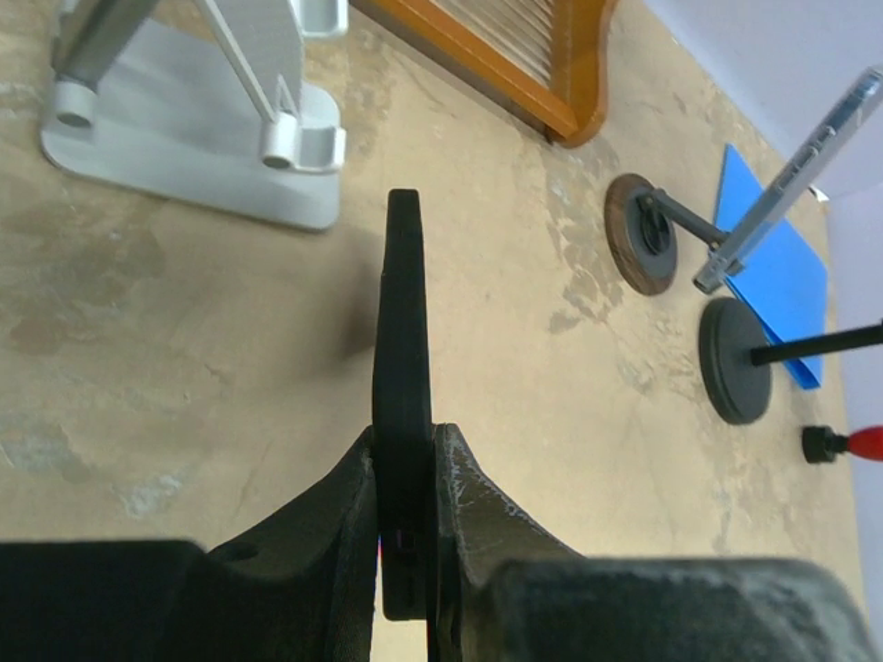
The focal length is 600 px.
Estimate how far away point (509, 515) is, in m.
0.10
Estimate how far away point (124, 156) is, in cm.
20.3
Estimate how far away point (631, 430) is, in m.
0.40
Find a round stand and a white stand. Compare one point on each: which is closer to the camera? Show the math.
Round stand: at (737, 382), depth ≈ 49.0 cm
White stand: at (200, 127), depth ≈ 22.3 cm
Comparison: 22.3 < 49.0
Closer: white stand
